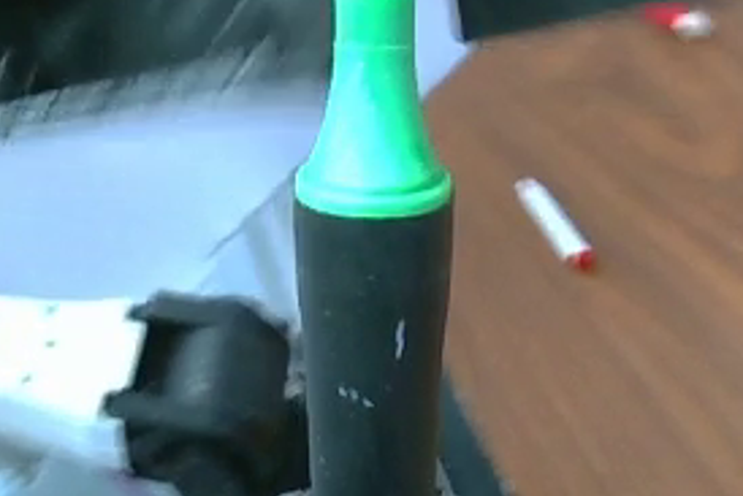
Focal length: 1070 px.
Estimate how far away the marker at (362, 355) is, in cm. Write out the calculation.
Physical size ≈ 1.4 cm
Edge pixels: (305, 355), (440, 355)
Apparent size = 440 − 305 = 135 px
Depth = focal length × physical size ÷ apparent size = 1070 × 1.4 ÷ 135 = 11.1 cm
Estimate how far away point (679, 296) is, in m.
0.486
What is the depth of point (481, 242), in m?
0.599
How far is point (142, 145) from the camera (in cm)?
72.9
